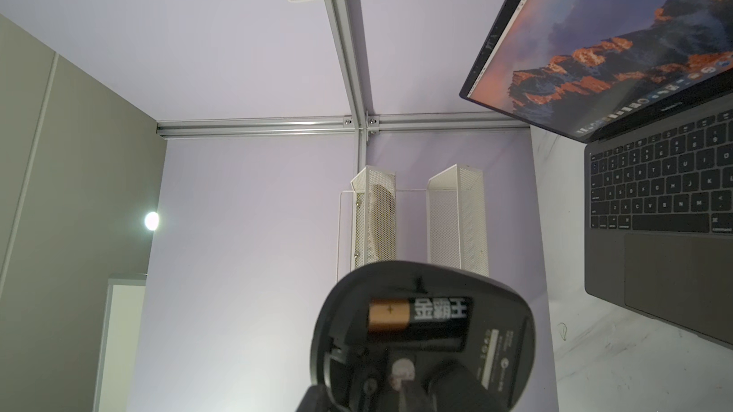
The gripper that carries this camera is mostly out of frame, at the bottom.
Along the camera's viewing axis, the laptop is 10.6 inches out.
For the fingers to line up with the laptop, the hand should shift 9.9 inches to the right.
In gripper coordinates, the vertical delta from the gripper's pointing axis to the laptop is 3.6 inches up.
